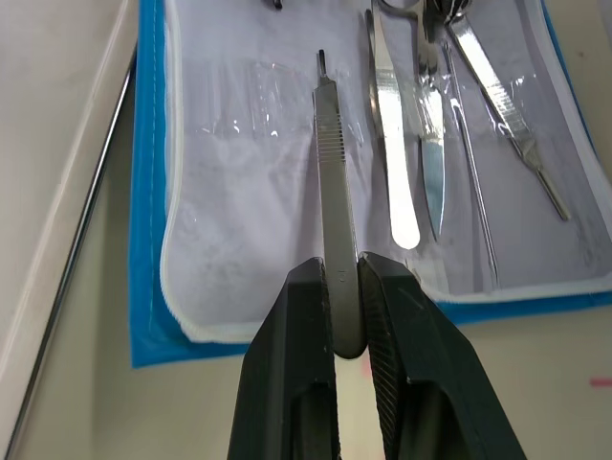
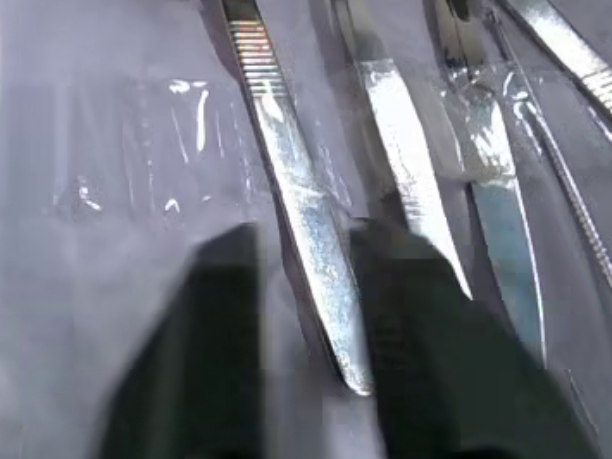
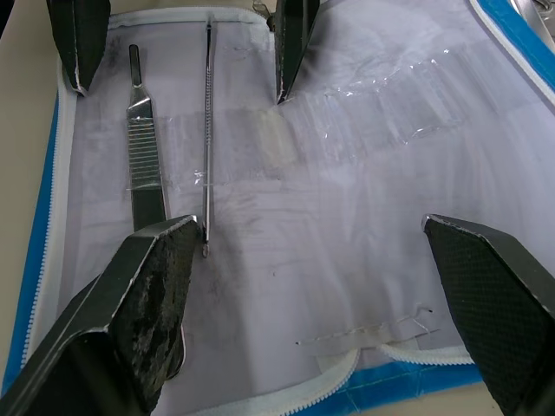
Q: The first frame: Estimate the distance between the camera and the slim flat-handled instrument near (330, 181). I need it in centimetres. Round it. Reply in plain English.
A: Judging by eye, the slim flat-handled instrument near (330, 181) is 12 centimetres from the camera.
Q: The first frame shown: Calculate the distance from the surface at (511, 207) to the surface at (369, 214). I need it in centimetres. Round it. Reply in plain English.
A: The surface at (369, 214) lies at a distance from the surface at (511, 207) of about 6 centimetres.
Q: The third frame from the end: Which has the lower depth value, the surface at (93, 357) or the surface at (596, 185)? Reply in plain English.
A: Depth-wise, of the surface at (93, 357) and the surface at (596, 185), the nearer is the surface at (93, 357).
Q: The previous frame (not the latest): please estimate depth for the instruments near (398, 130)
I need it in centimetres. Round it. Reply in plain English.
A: In camera coordinates, the instruments near (398, 130) have a depth of 14 centimetres.
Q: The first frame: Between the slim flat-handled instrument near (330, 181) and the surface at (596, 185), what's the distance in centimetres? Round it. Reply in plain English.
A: A string stretched from the slim flat-handled instrument near (330, 181) to the surface at (596, 185) would measure 12 centimetres.
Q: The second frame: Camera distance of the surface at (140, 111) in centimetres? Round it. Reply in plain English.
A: The surface at (140, 111) sits 13 centimetres from the camera.
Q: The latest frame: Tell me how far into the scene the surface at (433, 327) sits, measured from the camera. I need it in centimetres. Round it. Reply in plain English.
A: The camera's distance to the surface at (433, 327) comes out to 9 centimetres.
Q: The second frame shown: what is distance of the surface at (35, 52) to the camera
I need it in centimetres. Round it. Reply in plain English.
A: In camera coordinates, the surface at (35, 52) has a depth of 13 centimetres.
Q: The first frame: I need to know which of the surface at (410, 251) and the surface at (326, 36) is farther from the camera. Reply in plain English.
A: Comparing the surface at (326, 36) and the surface at (410, 251), the more distant object is the surface at (326, 36).
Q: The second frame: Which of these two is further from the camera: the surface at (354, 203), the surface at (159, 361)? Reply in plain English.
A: Of the two, the surface at (354, 203) and the surface at (159, 361), the farther is the surface at (354, 203).
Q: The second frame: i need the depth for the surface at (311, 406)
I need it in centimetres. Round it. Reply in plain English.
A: The surface at (311, 406) lies at roughly 10 centimetres from the camera.
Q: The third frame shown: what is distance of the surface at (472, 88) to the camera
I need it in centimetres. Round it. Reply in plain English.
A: Seen from the camera, the surface at (472, 88) lies at a depth of 12 centimetres.
